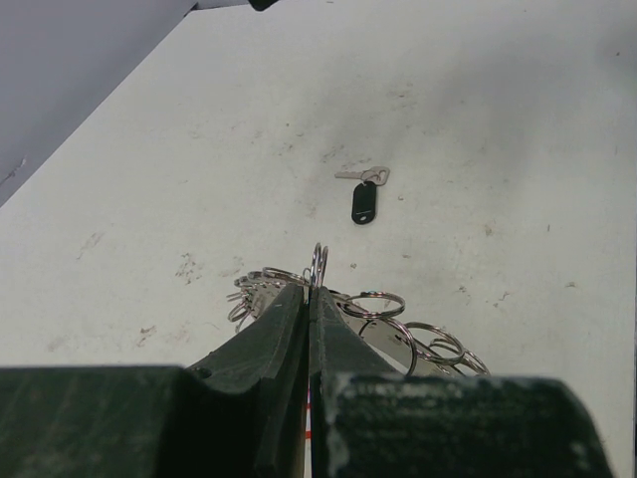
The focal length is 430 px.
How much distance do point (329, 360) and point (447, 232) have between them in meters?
0.282

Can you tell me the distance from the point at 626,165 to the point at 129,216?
1.562 ft

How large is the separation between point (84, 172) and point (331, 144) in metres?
0.343

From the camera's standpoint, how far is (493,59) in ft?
1.518

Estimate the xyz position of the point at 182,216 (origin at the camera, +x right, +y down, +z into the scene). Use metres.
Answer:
(-0.142, -0.023, 0.453)

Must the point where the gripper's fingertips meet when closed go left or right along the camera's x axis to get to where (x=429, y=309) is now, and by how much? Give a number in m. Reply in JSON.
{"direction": "right", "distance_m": 0.083}

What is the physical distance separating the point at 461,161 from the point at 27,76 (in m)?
0.622

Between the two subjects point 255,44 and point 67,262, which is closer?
point 67,262

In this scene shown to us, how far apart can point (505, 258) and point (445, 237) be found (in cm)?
4.8

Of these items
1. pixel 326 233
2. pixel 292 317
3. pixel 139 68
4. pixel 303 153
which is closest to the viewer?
pixel 292 317

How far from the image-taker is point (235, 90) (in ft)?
1.908

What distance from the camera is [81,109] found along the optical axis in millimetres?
691

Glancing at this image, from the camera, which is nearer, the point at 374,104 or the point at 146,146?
the point at 374,104

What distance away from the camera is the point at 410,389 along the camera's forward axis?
0.032 metres

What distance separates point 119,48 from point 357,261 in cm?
64.2

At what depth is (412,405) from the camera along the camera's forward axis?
3.1 centimetres

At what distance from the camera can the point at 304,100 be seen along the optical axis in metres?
0.520

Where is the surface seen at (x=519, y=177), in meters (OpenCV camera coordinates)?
(0.167, -0.051, 0.356)

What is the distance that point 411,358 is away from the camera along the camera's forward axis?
28.4cm

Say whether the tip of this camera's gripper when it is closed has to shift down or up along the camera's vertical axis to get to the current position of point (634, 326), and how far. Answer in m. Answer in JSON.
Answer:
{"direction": "down", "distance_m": 0.035}

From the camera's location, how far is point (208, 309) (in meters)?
0.367

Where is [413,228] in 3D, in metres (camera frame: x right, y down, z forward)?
(0.079, -0.009, 0.356)

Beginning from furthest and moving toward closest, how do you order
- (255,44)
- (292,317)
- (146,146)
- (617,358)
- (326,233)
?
(255,44) > (146,146) > (326,233) > (617,358) > (292,317)

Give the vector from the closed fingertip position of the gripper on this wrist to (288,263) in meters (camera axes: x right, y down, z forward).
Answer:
(-0.022, 0.002, 0.223)

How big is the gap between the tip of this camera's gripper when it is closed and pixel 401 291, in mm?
188

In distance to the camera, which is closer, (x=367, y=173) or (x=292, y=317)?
(x=292, y=317)

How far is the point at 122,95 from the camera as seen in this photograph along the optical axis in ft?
2.223
